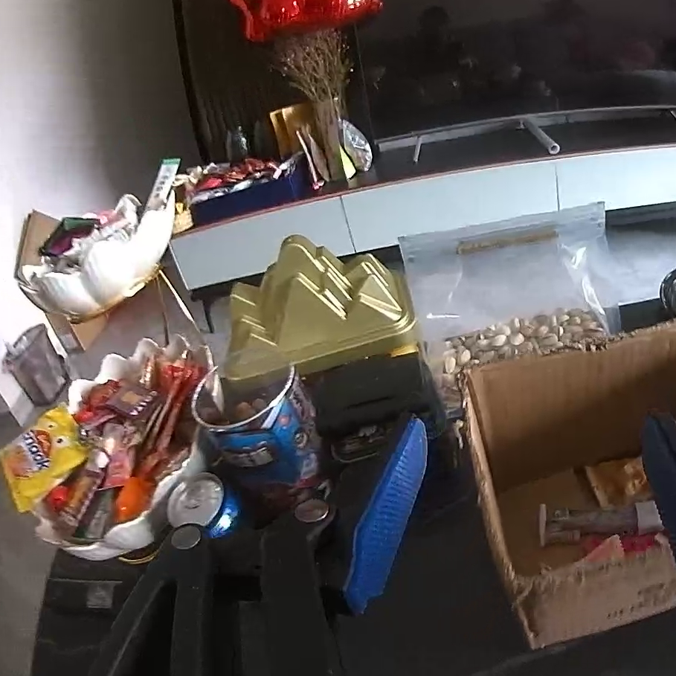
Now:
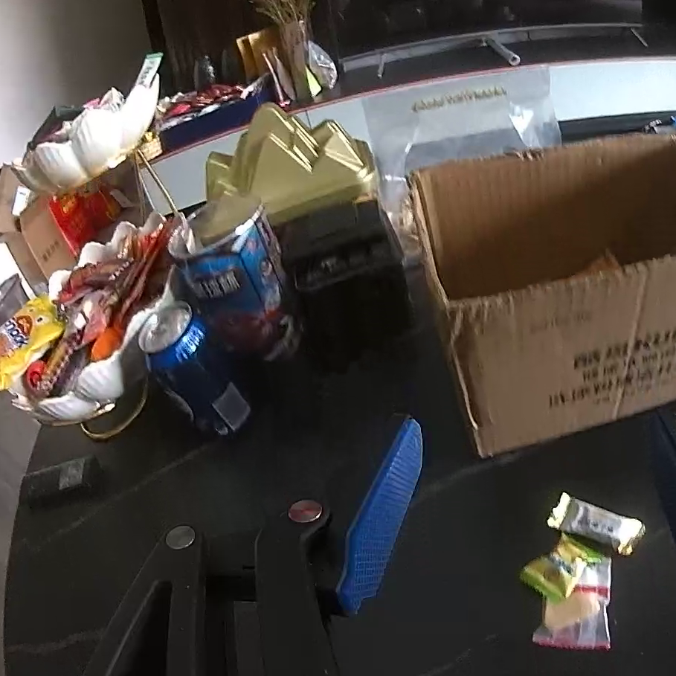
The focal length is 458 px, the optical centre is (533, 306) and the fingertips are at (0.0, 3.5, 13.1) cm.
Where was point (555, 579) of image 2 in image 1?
out of view
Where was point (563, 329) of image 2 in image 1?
[630, 580]
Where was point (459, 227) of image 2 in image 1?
[512, 418]
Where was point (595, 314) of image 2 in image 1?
[666, 565]
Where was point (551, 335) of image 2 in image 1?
[619, 585]
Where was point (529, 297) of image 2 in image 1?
[601, 571]
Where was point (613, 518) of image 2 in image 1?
out of view
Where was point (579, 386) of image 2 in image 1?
[639, 603]
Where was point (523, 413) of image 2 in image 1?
[580, 625]
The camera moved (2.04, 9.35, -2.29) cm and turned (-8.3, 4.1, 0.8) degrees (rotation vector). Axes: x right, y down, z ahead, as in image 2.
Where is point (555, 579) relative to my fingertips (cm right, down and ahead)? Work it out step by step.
Match in image 1: out of view, so can't triangulate
Depth by eye ≈ 23.0 cm
Right of the camera ≈ 1.3 cm
Down from the camera ≈ 15.7 cm
From the fingertips = (right, down, depth) - fingertips = (1.3, 15.7, 23.0) - (0.0, 3.5, 13.1) = (1.3, 12.2, 9.9) cm
Would closing now pinch that exact spot? no
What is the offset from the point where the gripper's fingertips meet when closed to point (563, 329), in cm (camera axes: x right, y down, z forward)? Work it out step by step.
Match in image 1: (630, 580)
Lens distortion: too large to triangulate
Depth by eye ≈ 23.6 cm
Right of the camera = (x - centre x) × depth / focal length = (563 - 533) × 23.6 / 458 = 1.5 cm
Down from the camera = (y - centre y) × depth / focal length = (329 - 306) × 23.6 / 458 = 1.2 cm
From the fingertips = (right, down, depth) - fingertips = (1.5, 1.2, 23.6) - (0.0, 3.5, 13.1) = (1.5, -2.3, 10.5) cm
Would closing now pinch that exact spot? no
